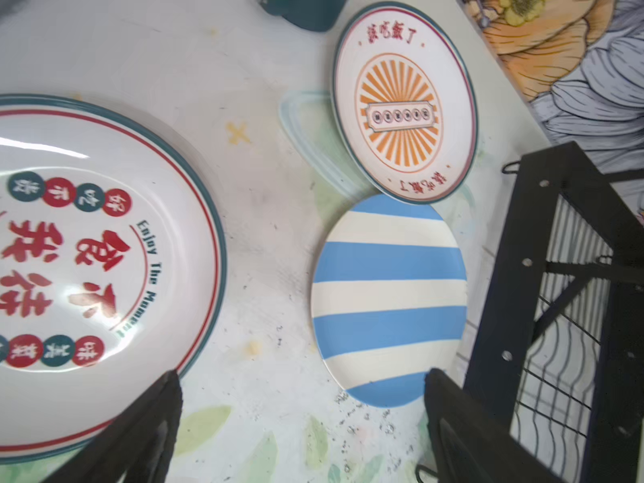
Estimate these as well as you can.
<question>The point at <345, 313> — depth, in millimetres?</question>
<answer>The photo places the point at <345, 313> at a depth of 262 millimeters.</answer>
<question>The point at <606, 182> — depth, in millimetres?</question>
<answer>The photo places the point at <606, 182> at a depth of 360 millimeters.</answer>
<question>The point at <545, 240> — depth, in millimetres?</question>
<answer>The photo places the point at <545, 240> at a depth of 302 millimeters.</answer>
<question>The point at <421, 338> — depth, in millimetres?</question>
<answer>The photo places the point at <421, 338> at a depth of 306 millimeters.</answer>
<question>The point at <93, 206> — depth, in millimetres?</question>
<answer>The photo places the point at <93, 206> at a depth of 175 millimeters.</answer>
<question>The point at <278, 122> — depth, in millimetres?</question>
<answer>The photo places the point at <278, 122> at a depth of 242 millimeters.</answer>
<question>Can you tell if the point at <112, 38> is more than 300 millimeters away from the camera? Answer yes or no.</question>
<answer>No.</answer>
